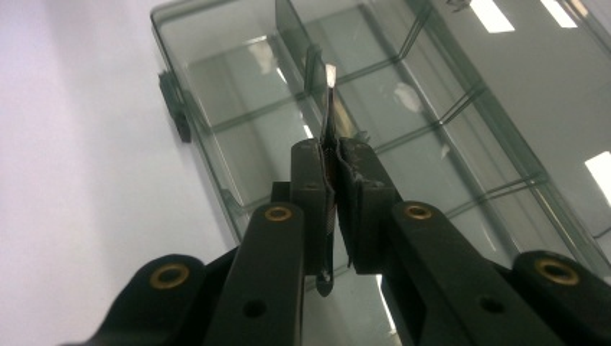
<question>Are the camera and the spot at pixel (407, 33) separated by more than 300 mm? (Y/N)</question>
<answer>N.</answer>
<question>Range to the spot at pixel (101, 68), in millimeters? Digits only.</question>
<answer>183</answer>
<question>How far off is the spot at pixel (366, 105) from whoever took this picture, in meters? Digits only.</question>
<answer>0.183</answer>
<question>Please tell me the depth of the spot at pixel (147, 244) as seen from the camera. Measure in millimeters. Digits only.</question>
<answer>157</answer>
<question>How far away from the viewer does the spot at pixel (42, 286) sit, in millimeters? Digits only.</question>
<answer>150</answer>
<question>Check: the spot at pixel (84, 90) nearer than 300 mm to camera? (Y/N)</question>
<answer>Y.</answer>
